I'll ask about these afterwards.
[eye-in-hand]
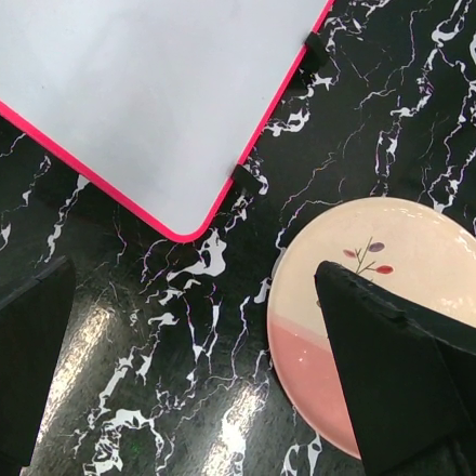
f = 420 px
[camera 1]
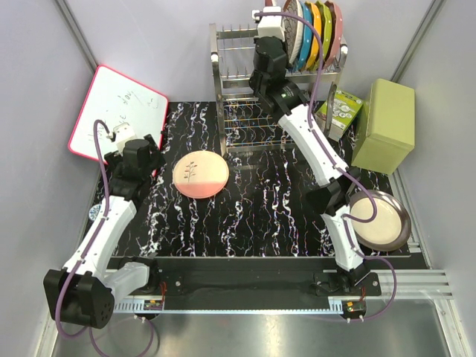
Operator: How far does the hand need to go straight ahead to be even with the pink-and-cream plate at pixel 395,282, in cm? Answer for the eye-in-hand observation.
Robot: 10.6 cm
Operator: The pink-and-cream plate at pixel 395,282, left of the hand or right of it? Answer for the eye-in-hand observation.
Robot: Right
